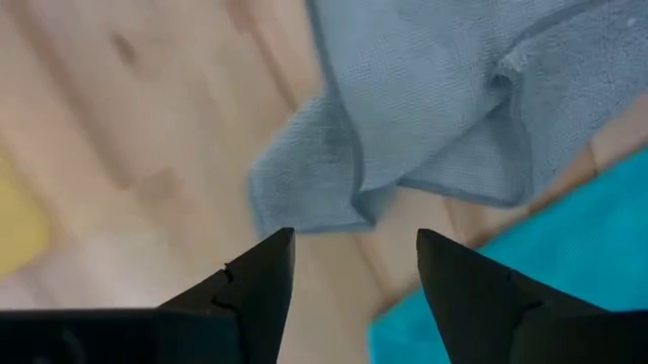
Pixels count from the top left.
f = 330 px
Horizontal move in the image needed to bring the teal-turquoise microfiber towel at (577,247) to the soft grey microfiber towel at (478,85): left.
Toward the teal-turquoise microfiber towel at (577,247), the soft grey microfiber towel at (478,85) must move in the image in this vertical direction: down.
